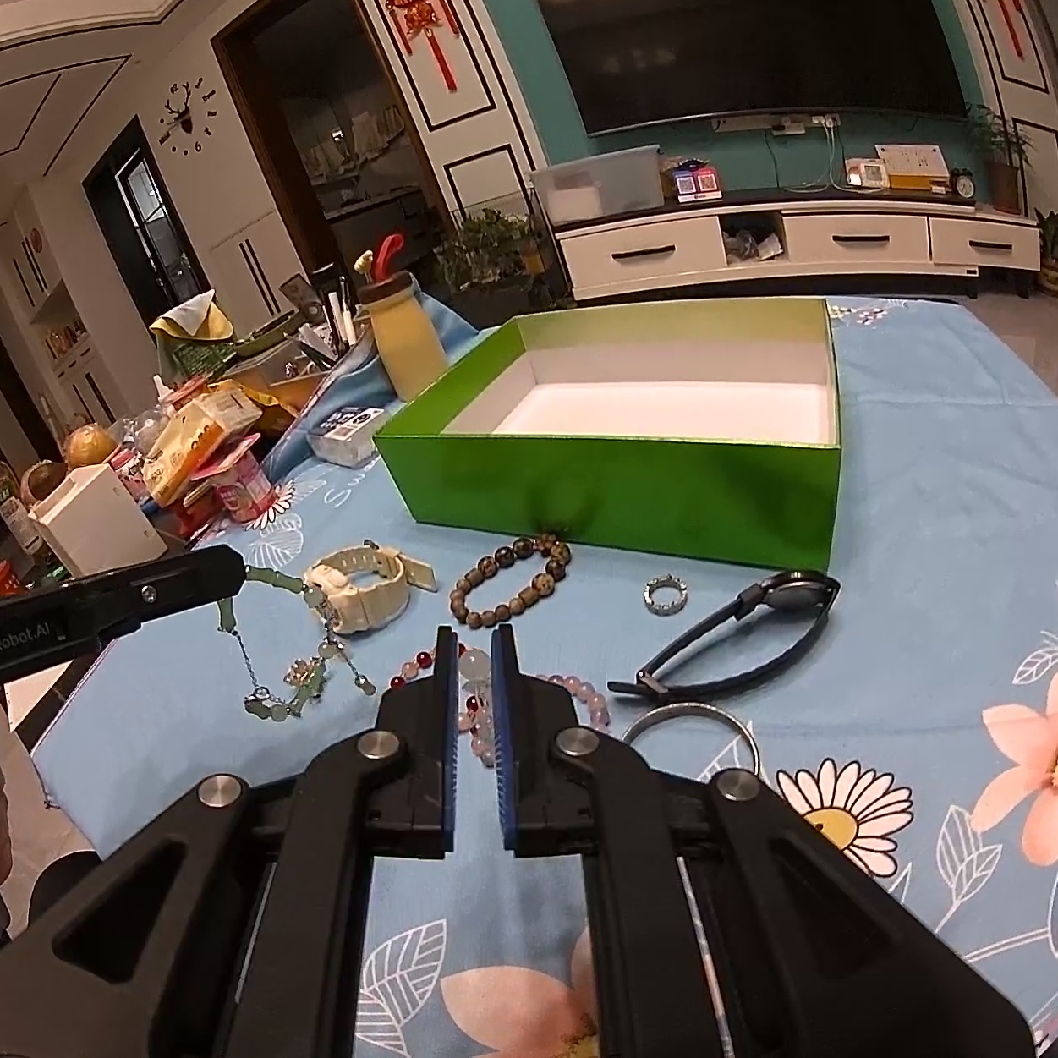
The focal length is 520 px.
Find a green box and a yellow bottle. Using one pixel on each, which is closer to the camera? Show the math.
Green box: pixel (628, 468), depth ≈ 24.3 cm
Yellow bottle: pixel (402, 331), depth ≈ 54.1 cm
Depths: 24.3 < 54.1
Closer to the camera: green box
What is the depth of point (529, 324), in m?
0.451
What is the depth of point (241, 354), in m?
0.691
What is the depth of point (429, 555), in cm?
34.1
